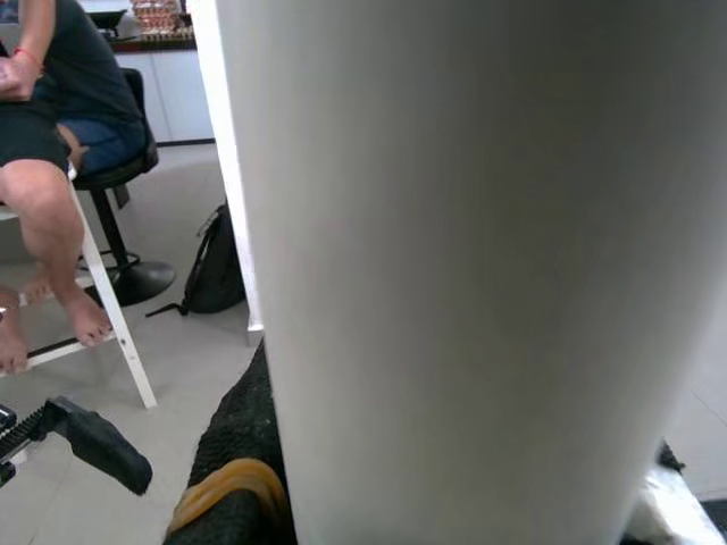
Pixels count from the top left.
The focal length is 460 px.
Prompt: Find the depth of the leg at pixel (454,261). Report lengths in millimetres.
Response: 42

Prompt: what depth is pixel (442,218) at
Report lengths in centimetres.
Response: 4.1

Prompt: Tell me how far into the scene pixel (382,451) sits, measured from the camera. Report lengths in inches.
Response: 1.9

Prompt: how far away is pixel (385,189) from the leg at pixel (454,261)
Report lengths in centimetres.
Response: 0.9

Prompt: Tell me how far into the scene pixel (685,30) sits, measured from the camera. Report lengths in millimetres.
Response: 36

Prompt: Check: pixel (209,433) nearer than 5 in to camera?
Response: yes

